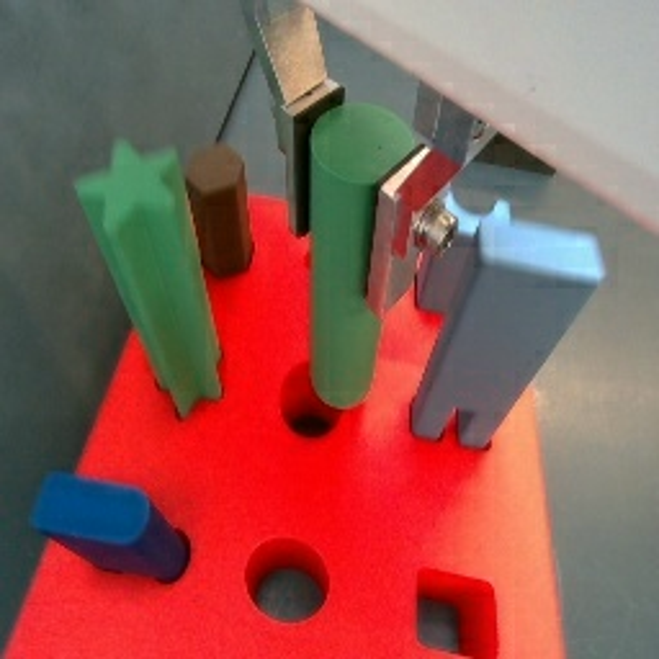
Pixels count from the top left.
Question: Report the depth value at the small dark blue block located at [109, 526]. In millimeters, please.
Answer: 137 mm or so.

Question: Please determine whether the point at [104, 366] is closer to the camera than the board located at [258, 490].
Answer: No.

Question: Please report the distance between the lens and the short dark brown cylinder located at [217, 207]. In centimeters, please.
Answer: About 22 cm.

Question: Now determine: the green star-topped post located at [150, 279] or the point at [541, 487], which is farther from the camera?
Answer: The point at [541, 487] is further away.

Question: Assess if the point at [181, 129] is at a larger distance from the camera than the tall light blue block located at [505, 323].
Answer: Yes.

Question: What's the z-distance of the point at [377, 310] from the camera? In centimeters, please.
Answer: That's 14 cm.

